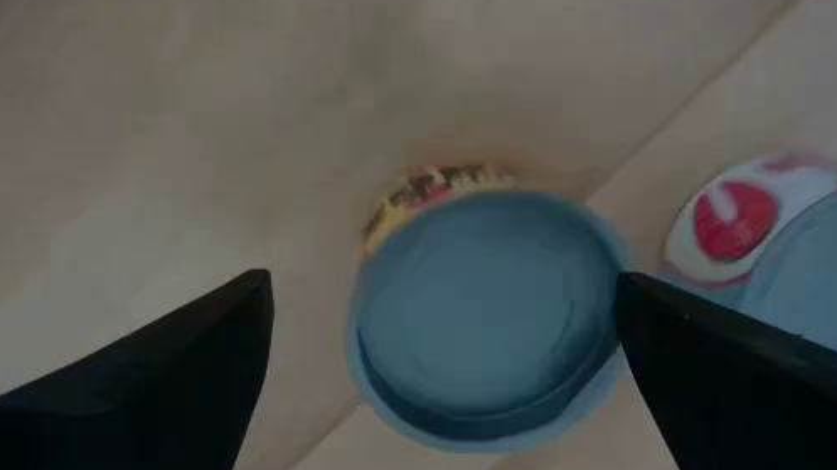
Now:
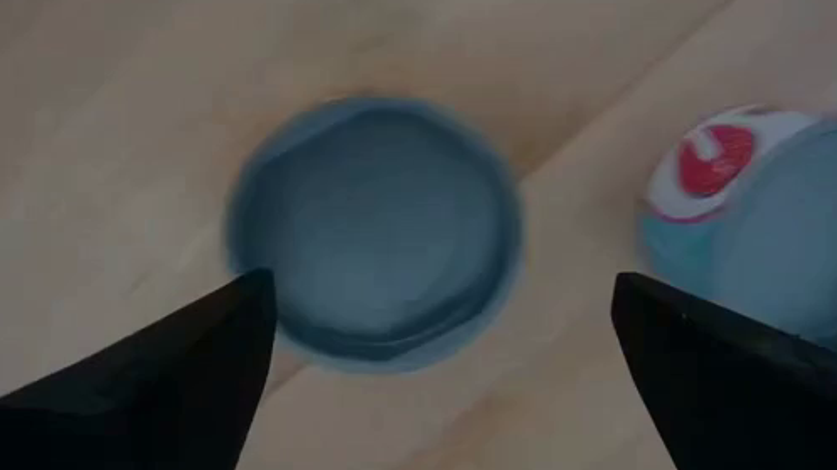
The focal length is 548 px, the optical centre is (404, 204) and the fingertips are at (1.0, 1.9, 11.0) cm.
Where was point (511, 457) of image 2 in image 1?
out of view
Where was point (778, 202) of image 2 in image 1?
[805, 262]
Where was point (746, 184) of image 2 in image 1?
[773, 249]
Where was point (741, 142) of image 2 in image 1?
[763, 204]
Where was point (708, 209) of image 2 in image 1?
[734, 275]
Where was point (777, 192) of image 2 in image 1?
[802, 253]
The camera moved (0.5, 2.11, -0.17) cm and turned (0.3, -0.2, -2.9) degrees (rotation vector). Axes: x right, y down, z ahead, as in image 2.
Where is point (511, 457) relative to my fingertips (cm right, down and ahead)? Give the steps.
In image 1: out of view, so can't triangulate
Depth ≈ 19.0 cm
Right of the camera = (x - centre x) * depth / focal length = (511 - 404) * 19.0 / 548 = 3.7 cm
Down from the camera = (y - centre y) * depth / focal length = (457 - 204) * 19.0 / 548 = 8.8 cm
Offset = (right, down, depth) - fingertips = (3.7, 8.8, 19.0) - (1.0, 1.9, 11.0) = (2.7, 6.9, 8.0) cm
Between the fingers? no
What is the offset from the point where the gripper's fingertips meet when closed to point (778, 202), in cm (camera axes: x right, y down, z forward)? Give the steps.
In image 1: (805, 262)
Lens distortion: small
With the camera's turn undone = (805, 262) rotated by (-0.3, 0.2, 2.9) degrees = (805, 285)
Shift in y = 285 - 202 = 83 px
Pixels from centre = 285 - 204 = 81 px
Depth = (focal length * move down - pixels from centre * move ahead) / shift = (548 * 2.11 - 81 * (-0.17)) / 83 = (1156.28 - (-13.77)) / 83 = 1170.05 / 83 = 14.1 cm
Right of the camera ≈ 9.8 cm
Down from the camera ≈ -0.1 cm
Offset = (right, down, depth) - fingertips = (9.8, -0.1, 14.1) - (1.0, 1.9, 11.0) = (8.8, -2.0, 3.1) cm
Between the fingers? no
